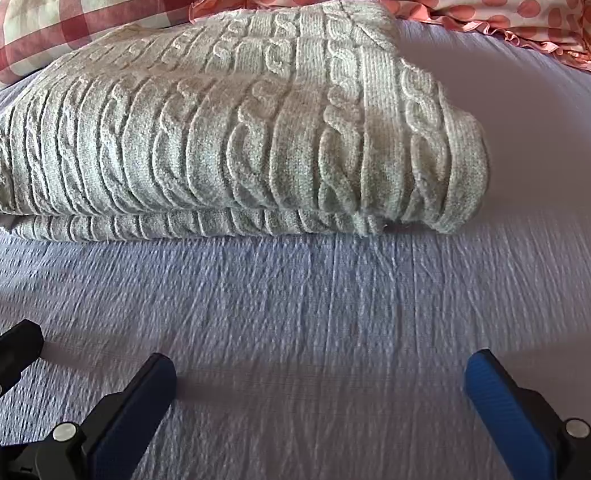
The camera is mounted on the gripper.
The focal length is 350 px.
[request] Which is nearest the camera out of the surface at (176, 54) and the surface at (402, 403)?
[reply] surface at (402, 403)
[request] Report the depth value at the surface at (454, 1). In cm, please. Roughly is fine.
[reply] 28
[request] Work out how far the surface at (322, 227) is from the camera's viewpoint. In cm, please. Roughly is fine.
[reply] 13
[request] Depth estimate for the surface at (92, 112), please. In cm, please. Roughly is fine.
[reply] 11
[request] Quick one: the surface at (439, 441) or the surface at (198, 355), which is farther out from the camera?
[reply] surface at (198, 355)
